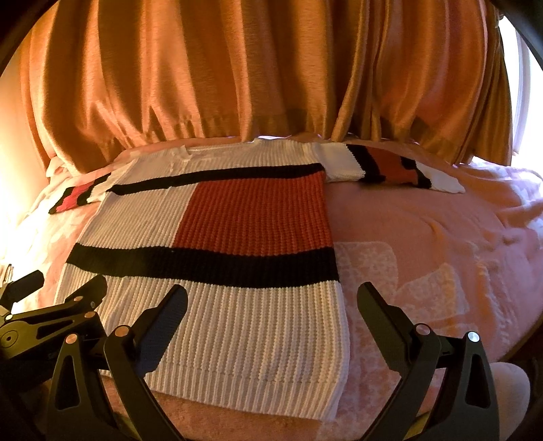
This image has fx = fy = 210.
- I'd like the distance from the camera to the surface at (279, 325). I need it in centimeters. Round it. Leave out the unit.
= 18
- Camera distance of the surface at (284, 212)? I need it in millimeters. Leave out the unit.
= 300
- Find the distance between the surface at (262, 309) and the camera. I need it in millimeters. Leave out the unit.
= 198
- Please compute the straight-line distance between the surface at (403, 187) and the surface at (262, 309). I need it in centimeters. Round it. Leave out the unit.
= 35
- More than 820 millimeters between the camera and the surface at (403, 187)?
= no
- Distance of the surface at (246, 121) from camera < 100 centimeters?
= yes
